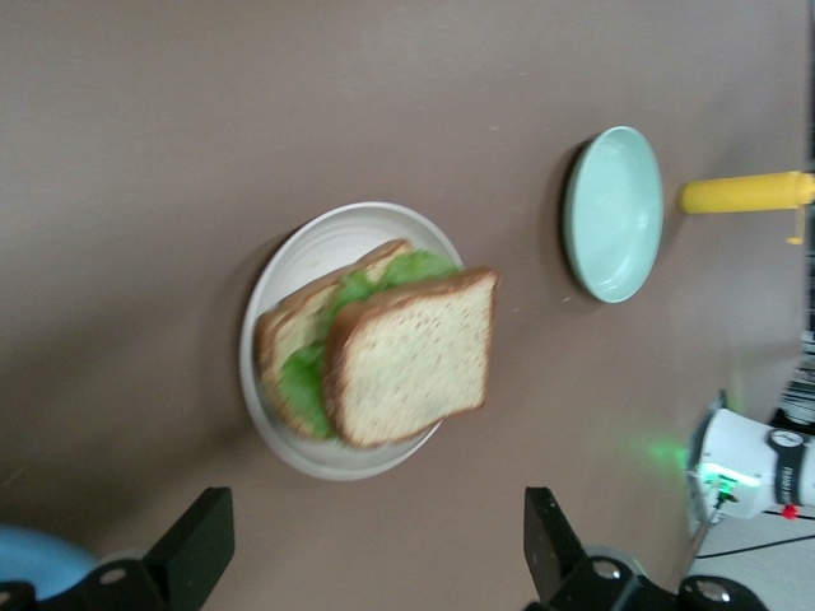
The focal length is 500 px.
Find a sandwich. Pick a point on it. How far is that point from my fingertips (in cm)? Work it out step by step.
Where the fingertips would meet: at (380, 497), depth ≈ 16.4 cm
Sandwich: at (372, 353), depth ≈ 30.7 cm
Forward = object depth − fingertip depth = 30.7 − 16.4 = 14.3 cm
Right of the fingertips ≈ -1.4 cm
Down from the fingertips ≈ -3.6 cm
Distance = √(forward² + right² + down²) = √(14.3² + (-1.4)² + (-3.6)²) = 14.8 cm
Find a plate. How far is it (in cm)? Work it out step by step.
Position in the image: (613, 213)
Opposite edges: (613, 127), (613, 302)
Size in the image = 302 − 127 = 175 px
Actual size ≈ 20.0 cm
Depth = focal length × actual size / size in the image = 500 × 20.0 / 175 = 57.1 cm
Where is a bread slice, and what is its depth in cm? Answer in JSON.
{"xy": [409, 349], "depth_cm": 32.7}
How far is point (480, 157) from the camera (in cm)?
45.1
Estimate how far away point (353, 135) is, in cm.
36.3
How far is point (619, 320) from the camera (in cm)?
65.2
